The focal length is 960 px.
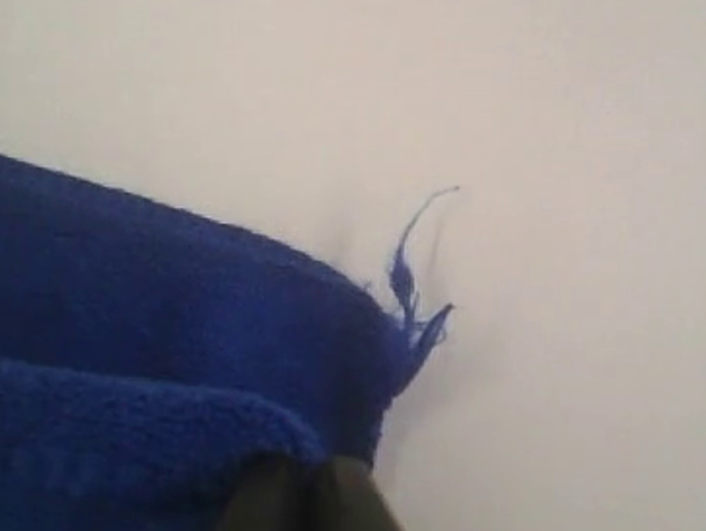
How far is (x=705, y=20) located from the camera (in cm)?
25.7

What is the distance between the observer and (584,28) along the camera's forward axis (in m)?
0.253

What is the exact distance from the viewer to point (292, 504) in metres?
0.101

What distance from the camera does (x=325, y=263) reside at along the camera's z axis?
0.220m

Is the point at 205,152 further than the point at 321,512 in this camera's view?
Yes

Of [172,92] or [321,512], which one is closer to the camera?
[321,512]

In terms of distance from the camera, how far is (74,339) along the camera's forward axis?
0.191m

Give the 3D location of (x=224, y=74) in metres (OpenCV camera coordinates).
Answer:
(-0.032, -0.047, 0.238)

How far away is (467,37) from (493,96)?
1.8 cm

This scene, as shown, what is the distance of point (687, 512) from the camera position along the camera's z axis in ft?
0.678

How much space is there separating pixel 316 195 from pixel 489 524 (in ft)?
0.274

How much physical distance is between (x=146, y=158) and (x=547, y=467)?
11.5 centimetres

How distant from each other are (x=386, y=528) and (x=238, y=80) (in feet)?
0.528

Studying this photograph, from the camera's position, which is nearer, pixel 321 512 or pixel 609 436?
pixel 321 512

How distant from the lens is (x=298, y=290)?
0.204 metres

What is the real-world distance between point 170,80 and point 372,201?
0.059 metres

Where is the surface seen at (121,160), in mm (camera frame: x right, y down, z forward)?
(-55, -25, 225)

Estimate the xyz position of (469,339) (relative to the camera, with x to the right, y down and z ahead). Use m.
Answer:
(0.026, 0.017, 0.217)

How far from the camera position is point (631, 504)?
0.676 ft

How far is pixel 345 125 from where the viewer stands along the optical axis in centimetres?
23.5

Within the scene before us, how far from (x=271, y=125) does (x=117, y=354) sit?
7.3 centimetres
